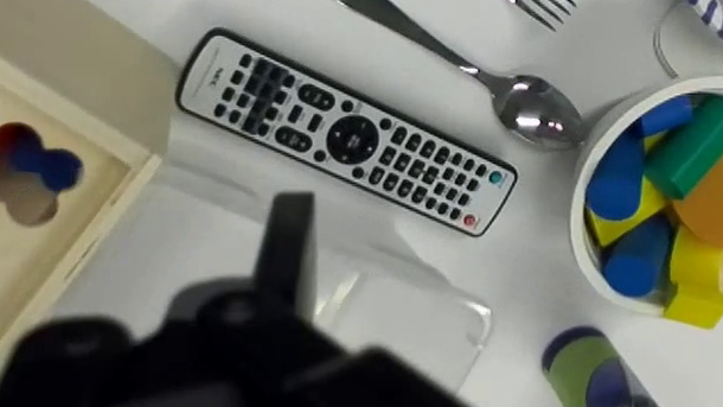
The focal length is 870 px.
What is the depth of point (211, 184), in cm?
50.1
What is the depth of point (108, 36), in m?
0.429
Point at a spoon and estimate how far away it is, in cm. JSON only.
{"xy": [531, 105], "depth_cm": 51.2}
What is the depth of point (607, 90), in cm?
53.3
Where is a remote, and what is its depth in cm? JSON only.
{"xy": [262, 96], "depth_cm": 46.6}
